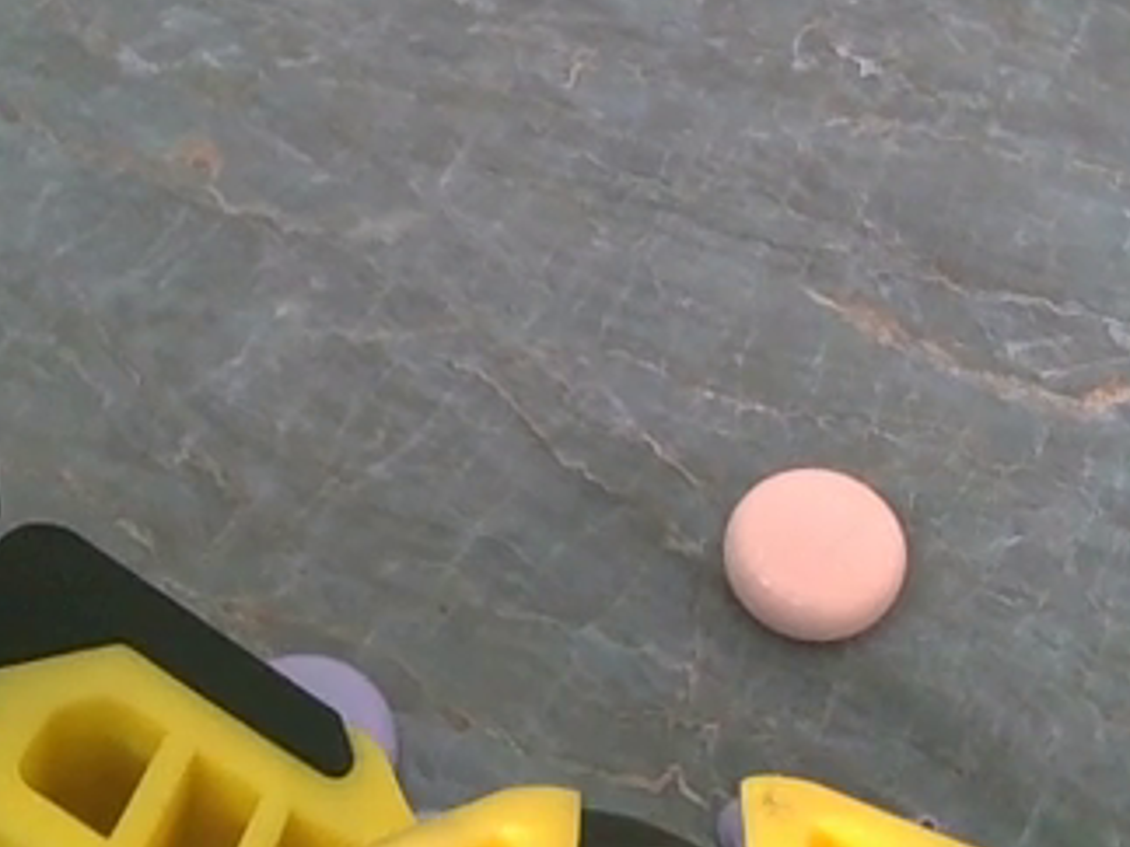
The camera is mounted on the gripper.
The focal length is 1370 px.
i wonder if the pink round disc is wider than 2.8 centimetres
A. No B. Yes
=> B.
